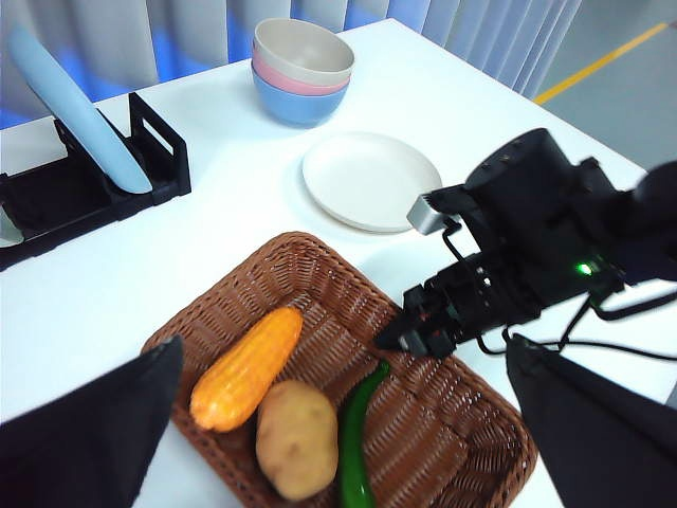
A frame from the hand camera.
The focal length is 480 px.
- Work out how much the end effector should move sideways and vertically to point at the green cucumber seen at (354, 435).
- Needs 0.007m right and 0.219m down to point at the green cucumber seen at (354, 435).
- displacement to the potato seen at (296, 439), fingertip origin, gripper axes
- Move 0.038m left, 0.193m down and 0.184m forward.
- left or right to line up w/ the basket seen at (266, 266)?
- The basket seen at (266, 266)? left.
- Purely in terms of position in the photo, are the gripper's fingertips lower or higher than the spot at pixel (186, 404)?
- The gripper's fingertips are higher in the photo.
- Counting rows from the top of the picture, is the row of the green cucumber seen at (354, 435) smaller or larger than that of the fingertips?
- The row number is larger for the green cucumber seen at (354, 435).
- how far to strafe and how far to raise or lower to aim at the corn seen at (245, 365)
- 0.085m left and 0.160m down, roughly.
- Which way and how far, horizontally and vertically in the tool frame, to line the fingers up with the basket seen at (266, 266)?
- In the tool frame, pointing the fingers straight at the basket seen at (266, 266) calls for a shift of 0.079m left and 0.105m down.
